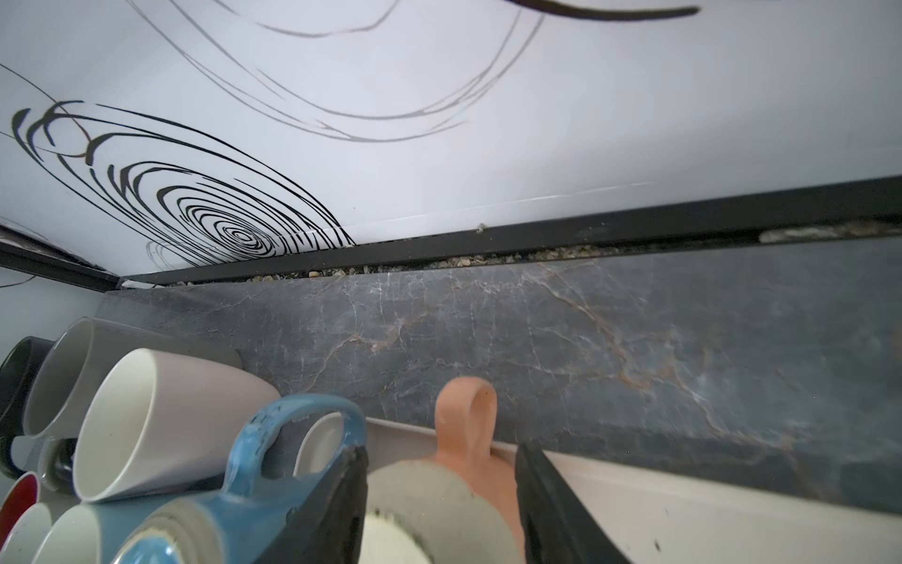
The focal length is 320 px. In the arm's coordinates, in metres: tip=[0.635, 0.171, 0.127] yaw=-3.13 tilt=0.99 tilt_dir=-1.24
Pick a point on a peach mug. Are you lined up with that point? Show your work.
Peach mug: pixel (469, 424)
Going straight down, the gripper lands at: (519, 451)
Error right in the picture ≈ -0.010 m
Error up in the picture ≈ 0.011 m
Picture right, in the arm's axes = (cos(yaw), sin(yaw)) = (cos(-3.13), sin(-3.13)) = (-1.000, -0.012)
Picture up, in the arm's axes = (-sin(yaw), cos(yaw)) = (0.012, -1.000)
Move = error right × picture right + error up × picture up = -0.010 × (-1.000, -0.012) + 0.011 × (0.012, -1.000) = (0.010, -0.011) m
Target = tip + move = (0.635, 0.171) + (0.010, -0.011) = (0.645, 0.160) m
Length of the move = √(0.010² + (-0.011)²) = 0.015 m
Lined up (within 0.02 m)? 0.015 < 0.02, so yes
